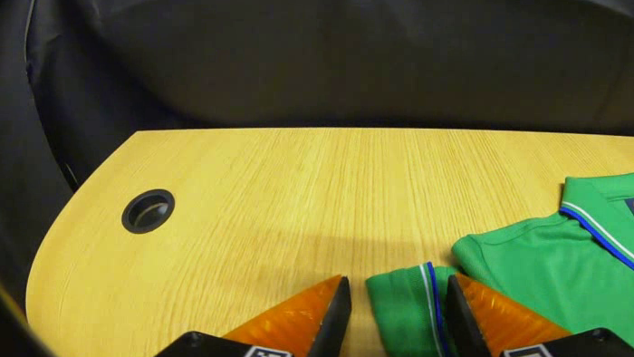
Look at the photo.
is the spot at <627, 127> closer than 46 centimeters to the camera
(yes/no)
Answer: Yes
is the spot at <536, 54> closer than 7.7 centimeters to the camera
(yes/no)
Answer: No
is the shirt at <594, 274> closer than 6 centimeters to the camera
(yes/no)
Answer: No
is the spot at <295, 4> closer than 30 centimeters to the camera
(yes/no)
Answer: Yes
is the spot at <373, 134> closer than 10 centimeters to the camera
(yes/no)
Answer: No
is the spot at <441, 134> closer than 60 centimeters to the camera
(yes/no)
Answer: Yes
